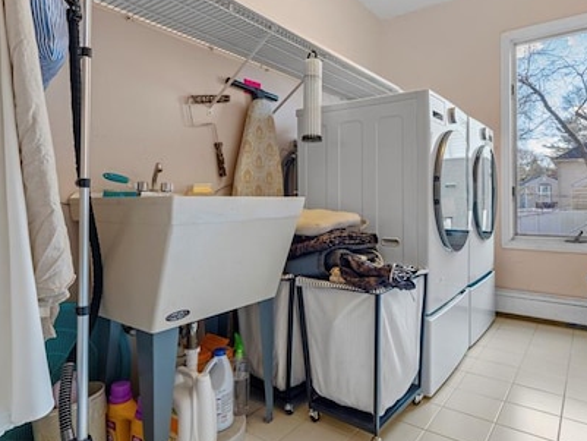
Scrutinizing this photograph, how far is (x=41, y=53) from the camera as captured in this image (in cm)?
97

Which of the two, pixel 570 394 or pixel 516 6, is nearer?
pixel 570 394

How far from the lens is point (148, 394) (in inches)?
54.0

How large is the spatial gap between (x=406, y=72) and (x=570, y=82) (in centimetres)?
140

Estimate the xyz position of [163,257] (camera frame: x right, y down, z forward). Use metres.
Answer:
(-0.41, 0.11, 1.23)

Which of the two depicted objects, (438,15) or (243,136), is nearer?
(243,136)

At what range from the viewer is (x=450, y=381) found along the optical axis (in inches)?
87.3

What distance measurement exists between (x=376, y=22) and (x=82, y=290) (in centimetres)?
384

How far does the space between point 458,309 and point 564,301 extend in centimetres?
144

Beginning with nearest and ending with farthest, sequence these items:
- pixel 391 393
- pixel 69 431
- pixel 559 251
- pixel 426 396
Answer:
pixel 69 431
pixel 391 393
pixel 426 396
pixel 559 251

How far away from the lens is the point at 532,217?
3336 mm

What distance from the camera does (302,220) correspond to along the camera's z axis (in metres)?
1.92

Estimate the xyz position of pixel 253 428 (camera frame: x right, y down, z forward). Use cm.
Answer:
(-18, 93, 181)

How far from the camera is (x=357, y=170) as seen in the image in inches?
85.2

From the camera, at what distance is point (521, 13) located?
10.5ft

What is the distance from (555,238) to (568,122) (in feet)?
3.19

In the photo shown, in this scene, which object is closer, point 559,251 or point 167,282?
point 167,282

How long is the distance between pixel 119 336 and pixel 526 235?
3.25 m

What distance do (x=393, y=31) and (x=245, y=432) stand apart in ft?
12.4

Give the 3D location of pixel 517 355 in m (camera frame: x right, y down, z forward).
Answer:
(1.47, 0.88, 2.58)

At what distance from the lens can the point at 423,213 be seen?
6.37 feet

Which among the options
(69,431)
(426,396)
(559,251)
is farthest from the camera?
(559,251)

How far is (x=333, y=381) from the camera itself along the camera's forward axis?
176 cm
